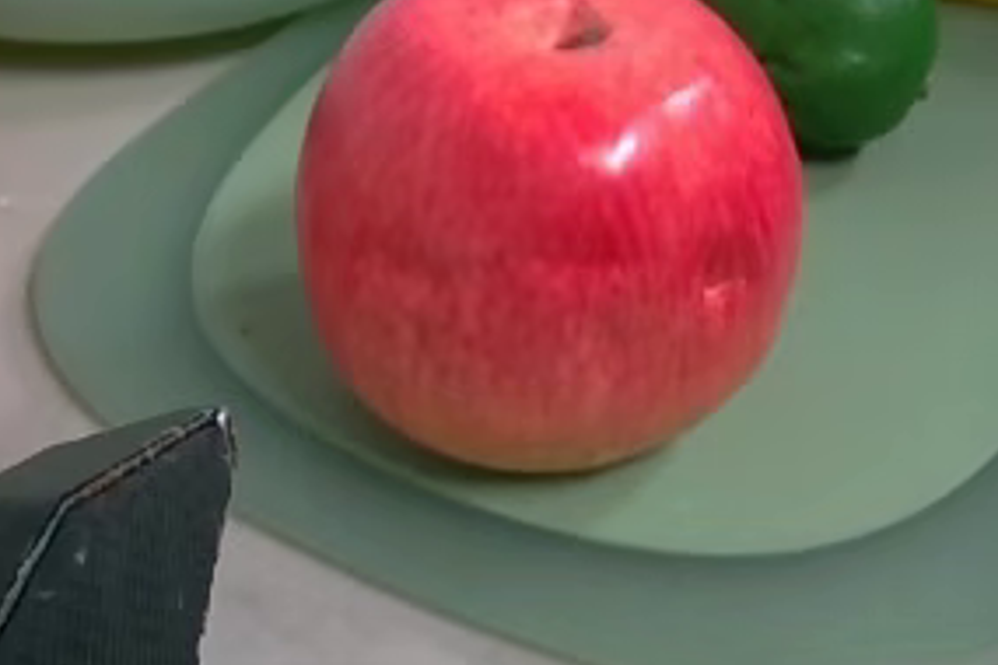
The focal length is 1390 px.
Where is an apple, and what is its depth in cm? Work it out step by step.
Pixel: (551, 180)
Edges: (295, 210), (800, 210)
Span in the image = 800 - 295 = 505 px
Actual span ~ 7.2 cm
Depth = focal length * actual span / span in the image = 1390 * 7.2 / 505 = 19.8 cm
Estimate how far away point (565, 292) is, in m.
0.18
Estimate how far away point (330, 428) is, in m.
0.22
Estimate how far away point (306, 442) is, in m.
0.22
